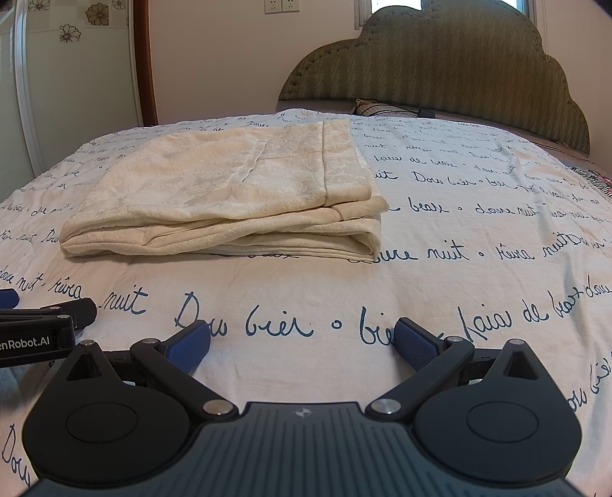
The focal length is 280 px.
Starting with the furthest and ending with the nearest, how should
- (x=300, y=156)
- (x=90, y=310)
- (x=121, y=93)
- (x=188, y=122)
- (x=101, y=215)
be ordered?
1. (x=121, y=93)
2. (x=188, y=122)
3. (x=300, y=156)
4. (x=101, y=215)
5. (x=90, y=310)

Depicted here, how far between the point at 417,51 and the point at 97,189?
1.456 metres

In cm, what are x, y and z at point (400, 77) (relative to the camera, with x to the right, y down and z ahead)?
(45.5, -90.2, 115.0)

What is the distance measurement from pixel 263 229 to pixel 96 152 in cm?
58.6

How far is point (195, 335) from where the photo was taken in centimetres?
11.5

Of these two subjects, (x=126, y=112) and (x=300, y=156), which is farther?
(x=126, y=112)

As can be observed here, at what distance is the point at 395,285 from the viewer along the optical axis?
0.615ft

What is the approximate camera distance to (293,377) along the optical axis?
135 millimetres

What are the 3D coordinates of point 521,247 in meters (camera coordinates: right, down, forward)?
(0.201, -0.011, 0.213)

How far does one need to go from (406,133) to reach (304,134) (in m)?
0.294

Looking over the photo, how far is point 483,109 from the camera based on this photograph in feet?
3.816

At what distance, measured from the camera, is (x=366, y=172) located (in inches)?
9.63

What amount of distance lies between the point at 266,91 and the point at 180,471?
60.74 inches

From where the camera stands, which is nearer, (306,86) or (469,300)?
(469,300)

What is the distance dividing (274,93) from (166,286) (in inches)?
55.37

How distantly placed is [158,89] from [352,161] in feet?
5.099

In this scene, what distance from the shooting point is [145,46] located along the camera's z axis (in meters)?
1.008

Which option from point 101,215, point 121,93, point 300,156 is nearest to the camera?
point 101,215

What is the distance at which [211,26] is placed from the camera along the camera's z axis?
1021 millimetres

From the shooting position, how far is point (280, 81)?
4.064 feet

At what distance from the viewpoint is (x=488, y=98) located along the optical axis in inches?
43.96

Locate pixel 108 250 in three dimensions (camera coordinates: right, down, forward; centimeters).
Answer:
(-16.8, -0.8, 19.6)
